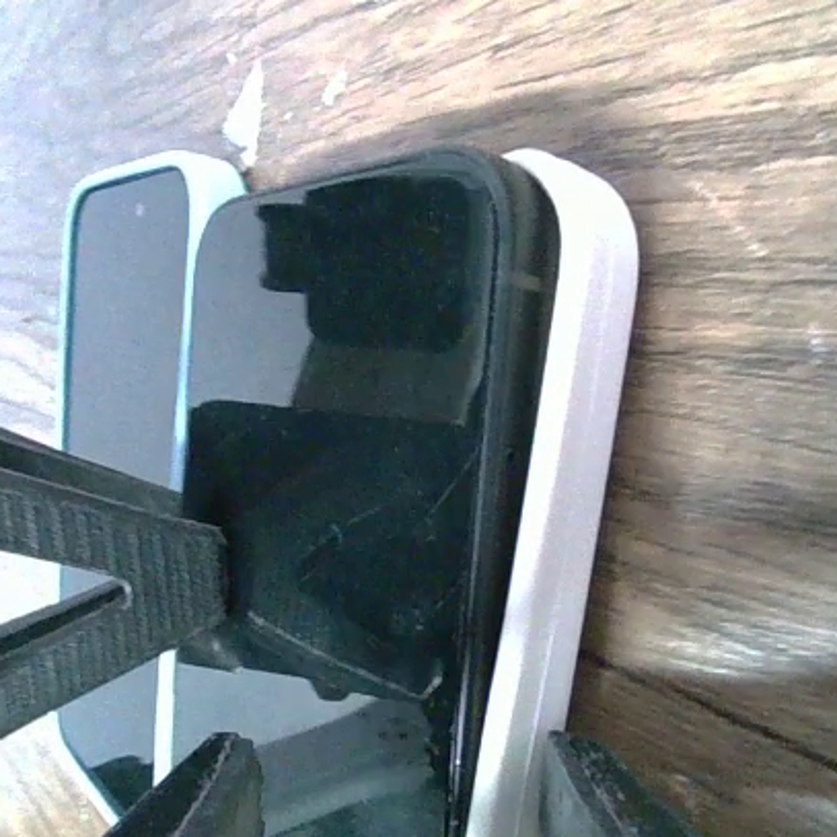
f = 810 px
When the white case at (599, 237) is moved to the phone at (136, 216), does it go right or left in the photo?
left

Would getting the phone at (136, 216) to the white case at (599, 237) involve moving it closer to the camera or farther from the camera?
closer

